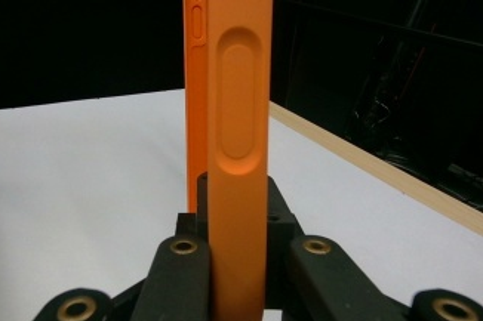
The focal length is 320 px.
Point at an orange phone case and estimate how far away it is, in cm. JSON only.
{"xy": [239, 18], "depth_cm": 6.3}
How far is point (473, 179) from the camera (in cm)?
167.9
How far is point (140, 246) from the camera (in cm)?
27.9
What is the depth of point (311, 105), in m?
1.716
